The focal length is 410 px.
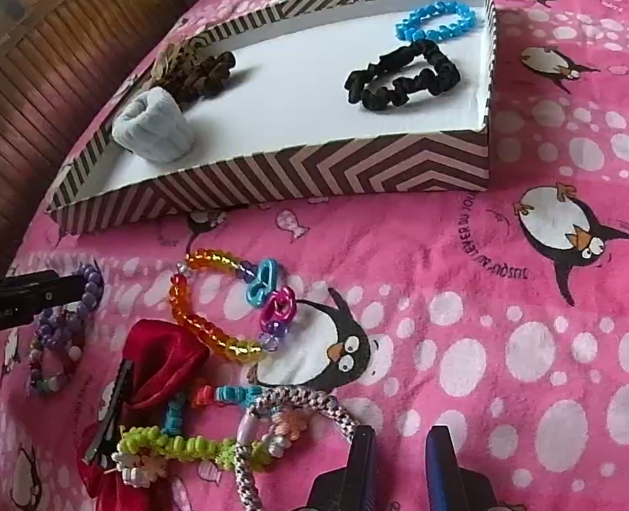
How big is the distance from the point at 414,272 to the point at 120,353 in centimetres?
17.0

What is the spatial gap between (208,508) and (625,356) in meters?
0.174

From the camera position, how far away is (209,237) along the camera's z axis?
0.230 metres

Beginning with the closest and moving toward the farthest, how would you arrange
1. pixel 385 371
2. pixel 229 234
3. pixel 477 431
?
pixel 477 431, pixel 385 371, pixel 229 234

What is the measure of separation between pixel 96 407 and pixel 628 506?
25.9 centimetres

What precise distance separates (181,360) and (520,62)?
262 mm

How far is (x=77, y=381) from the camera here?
0.221 metres

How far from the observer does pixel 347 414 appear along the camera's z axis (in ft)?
0.451

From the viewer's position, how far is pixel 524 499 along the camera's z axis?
0.331ft

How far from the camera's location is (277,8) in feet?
1.109

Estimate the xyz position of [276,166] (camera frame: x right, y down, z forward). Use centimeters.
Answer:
(-1.9, -4.2, 19.1)

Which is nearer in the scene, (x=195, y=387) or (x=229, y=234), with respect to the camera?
(x=195, y=387)

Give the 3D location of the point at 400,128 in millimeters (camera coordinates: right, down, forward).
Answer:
(44, -72, 216)

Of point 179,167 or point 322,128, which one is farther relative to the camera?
point 179,167

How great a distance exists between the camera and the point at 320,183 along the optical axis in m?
0.196

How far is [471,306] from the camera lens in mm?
147

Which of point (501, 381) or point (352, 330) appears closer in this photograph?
point (501, 381)

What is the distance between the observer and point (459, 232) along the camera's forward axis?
6.54 inches

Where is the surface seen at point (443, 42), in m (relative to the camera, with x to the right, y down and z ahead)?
(0.083, -0.160, 0.258)

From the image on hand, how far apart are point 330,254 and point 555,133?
0.132 m

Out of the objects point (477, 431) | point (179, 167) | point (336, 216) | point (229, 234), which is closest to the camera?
point (477, 431)

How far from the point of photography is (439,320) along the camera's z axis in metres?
0.149
